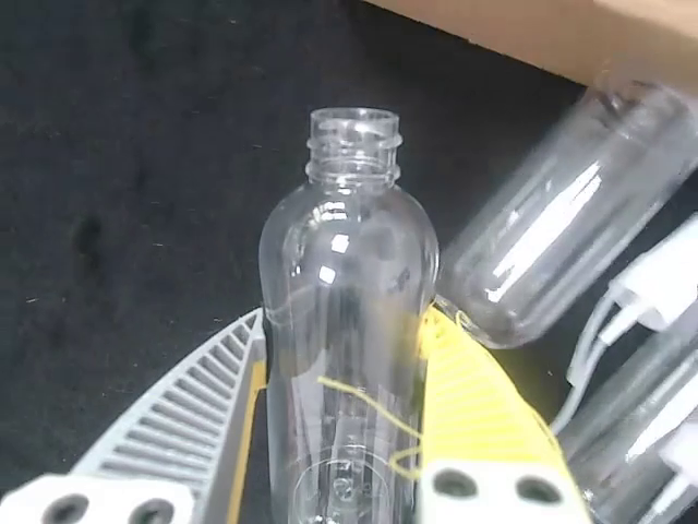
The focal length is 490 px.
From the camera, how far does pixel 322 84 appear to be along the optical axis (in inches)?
6.88

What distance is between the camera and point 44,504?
0.069 metres

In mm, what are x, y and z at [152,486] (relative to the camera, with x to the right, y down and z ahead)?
(-28, 35, 75)

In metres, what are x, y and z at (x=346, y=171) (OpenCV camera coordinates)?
(0.002, -0.018, 0.107)

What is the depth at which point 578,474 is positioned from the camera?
0.562 feet

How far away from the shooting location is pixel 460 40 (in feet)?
0.567

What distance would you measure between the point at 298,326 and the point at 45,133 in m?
0.130

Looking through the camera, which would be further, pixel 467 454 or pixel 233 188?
pixel 233 188

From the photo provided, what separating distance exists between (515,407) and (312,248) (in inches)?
2.02

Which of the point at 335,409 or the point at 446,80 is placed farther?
the point at 446,80

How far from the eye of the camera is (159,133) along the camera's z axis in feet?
0.579

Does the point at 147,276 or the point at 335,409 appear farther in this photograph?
the point at 147,276

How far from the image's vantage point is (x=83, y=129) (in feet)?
0.578

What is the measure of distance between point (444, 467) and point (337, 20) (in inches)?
5.87

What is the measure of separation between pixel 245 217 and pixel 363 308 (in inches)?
3.40

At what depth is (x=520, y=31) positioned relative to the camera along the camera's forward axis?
0.506 feet

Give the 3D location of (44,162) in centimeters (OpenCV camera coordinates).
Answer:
(-10.4, -3.3, 17.7)

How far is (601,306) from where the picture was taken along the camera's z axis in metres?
0.181

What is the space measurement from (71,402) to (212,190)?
0.311 ft

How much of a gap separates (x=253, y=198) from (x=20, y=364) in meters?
0.106

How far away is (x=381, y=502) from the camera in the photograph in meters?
0.114
